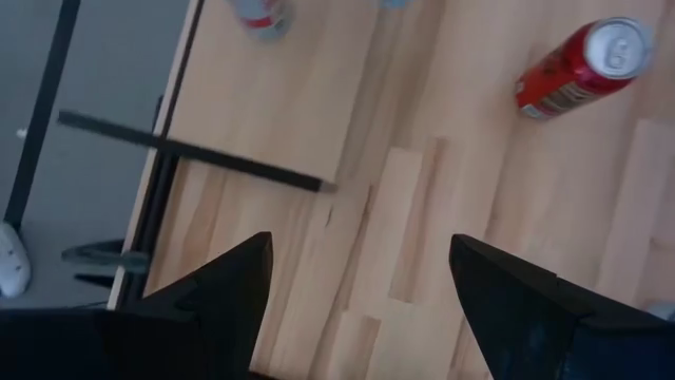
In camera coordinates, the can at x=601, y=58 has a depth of 11.2 in.
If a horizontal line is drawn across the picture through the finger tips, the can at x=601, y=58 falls above it.
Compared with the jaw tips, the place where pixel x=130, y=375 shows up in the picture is lower.
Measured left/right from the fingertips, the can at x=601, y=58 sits 8.2 in to the right.
